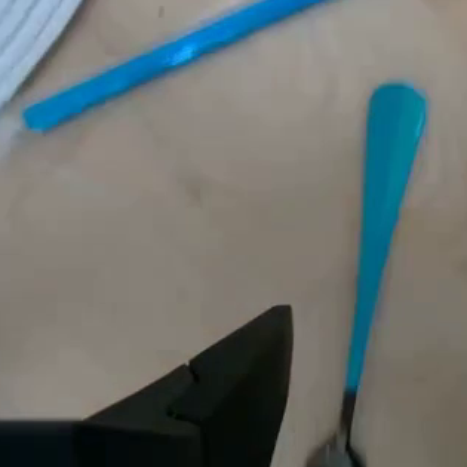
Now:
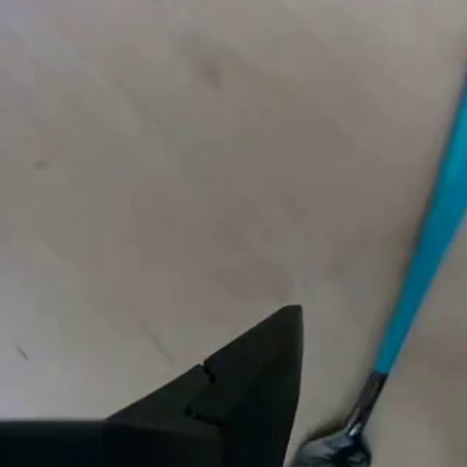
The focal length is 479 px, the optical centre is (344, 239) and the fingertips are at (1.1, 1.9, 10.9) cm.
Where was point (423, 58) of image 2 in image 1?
[330, 154]
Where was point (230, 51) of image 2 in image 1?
[203, 173]
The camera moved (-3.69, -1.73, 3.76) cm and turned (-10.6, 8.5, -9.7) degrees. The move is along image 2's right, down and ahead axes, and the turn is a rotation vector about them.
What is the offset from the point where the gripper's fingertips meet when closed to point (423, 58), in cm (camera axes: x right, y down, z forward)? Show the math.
In image 1: (330, 154)
Lens distortion: small
Without the rotation = (330, 154) rotated by (10.6, -8.5, 9.7) degrees = (279, 49)
Shift in x = 279 − 423 = -144 px
Pixels from centre = 279 − 344 = -65 px
Depth = (focal length × move right − pixels from centre × move ahead) ÷ shift = (479 × (-3.69) − (-65) × 3.76) ÷ (-144) = (-1767.51 − (-244.4)) ÷ (-144) = -1523.11 ÷ (-144) = 10.6 cm
Right of the camera = (x − centre x) × depth ÷ focal length = (423 − 344) × 10.6 ÷ 479 = 1.7 cm
Down from the camera = (y − centre y) × depth ÷ focal length = (58 − 239) × 10.6 ÷ 479 = -4.0 cm
Offset = (right, down, depth) − fingertips = (1.7, -4.0, 10.6) − (1.1, 1.9, 10.9) = (0.6, -5.9, -0.3) cm
Between the fingers? no
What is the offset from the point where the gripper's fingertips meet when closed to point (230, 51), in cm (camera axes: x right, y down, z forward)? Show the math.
In image 1: (203, 173)
Lens distortion: small
Without the rotation = (203, 173) rotated by (10.6, -8.5, 9.7) degrees = (135, 40)
Shift in x = 135 − 230 = -95 px
Pixels from centre = 135 − 344 = -209 px
Depth = (focal length × move right − pixels from centre × move ahead) ÷ shift = (479 × (-3.69) − (-209) × 3.76) ÷ (-95) = (-1767.51 − (-785.84)) ÷ (-95) = -981.67 ÷ (-95) = 10.3 cm
Right of the camera = (x − centre x) × depth ÷ focal length = (230 − 344) × 10.3 ÷ 479 = -2.5 cm
Down from the camera = (y − centre y) × depth ÷ focal length = (51 − 239) × 10.3 ÷ 479 = -4.0 cm
Offset = (right, down, depth) − fingertips = (-2.5, -4.0, 10.3) − (1.1, 1.9, 10.9) = (-3.6, -5.9, -0.6) cm
Between the fingers? no
